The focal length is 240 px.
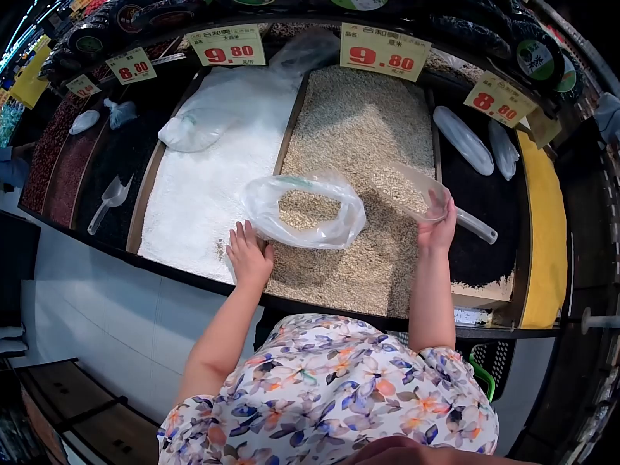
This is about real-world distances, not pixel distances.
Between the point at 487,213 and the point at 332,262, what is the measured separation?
1.591ft

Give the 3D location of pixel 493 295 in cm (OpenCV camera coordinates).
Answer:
(56.9, 18.4, 55.2)

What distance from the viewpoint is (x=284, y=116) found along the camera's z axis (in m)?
0.60

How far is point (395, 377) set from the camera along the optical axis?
8.96 inches

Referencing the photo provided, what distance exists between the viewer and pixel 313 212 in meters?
0.50

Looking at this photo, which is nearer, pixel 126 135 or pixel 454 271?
pixel 454 271

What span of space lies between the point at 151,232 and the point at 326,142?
21.62 inches

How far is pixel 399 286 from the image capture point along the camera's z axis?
0.54 metres

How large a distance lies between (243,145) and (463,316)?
85.7cm

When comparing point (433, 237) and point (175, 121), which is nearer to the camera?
point (433, 237)

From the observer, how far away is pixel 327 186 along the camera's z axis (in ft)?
1.44

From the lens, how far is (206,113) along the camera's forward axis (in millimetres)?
595

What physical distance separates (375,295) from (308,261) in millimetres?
181

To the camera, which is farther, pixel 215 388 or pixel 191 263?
pixel 191 263

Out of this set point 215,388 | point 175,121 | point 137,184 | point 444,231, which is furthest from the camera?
point 137,184

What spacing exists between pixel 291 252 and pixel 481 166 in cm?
59.9

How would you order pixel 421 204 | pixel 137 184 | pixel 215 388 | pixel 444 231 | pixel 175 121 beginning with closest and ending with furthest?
pixel 215 388 → pixel 444 231 → pixel 421 204 → pixel 175 121 → pixel 137 184

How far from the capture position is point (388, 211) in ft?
1.84

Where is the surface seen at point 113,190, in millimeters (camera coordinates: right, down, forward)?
(-687, -159, 618)

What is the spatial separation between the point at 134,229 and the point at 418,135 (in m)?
0.87

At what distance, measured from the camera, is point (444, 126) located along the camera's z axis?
0.55m

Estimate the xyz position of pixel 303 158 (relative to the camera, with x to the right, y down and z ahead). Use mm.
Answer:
(-15, -184, 575)

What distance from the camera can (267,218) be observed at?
0.43m
